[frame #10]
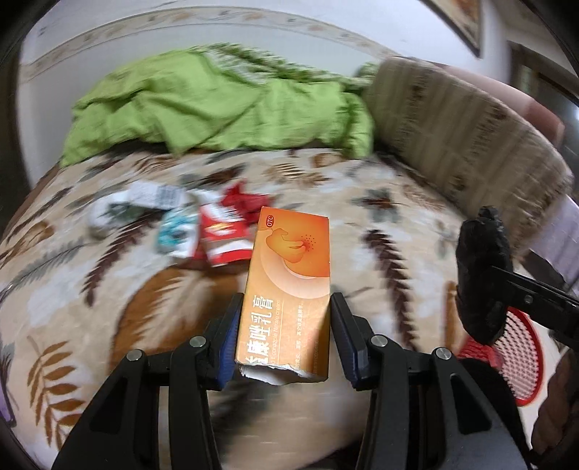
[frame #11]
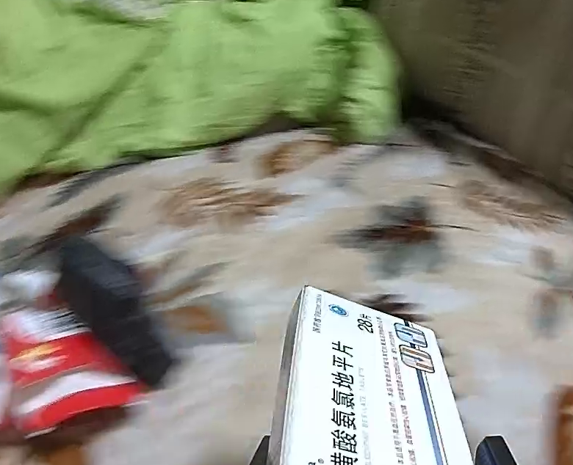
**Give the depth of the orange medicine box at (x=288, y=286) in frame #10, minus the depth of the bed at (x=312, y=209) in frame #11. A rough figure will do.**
-376 mm

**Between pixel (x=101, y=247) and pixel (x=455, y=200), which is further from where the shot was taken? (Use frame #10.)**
pixel (x=455, y=200)

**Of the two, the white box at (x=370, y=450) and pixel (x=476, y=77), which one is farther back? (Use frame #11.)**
pixel (x=476, y=77)

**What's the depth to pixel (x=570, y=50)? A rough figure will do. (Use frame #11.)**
~496 mm

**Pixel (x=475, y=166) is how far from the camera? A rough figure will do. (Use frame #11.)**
~651 mm

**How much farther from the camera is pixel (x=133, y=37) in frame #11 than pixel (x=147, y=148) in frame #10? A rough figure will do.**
119 mm

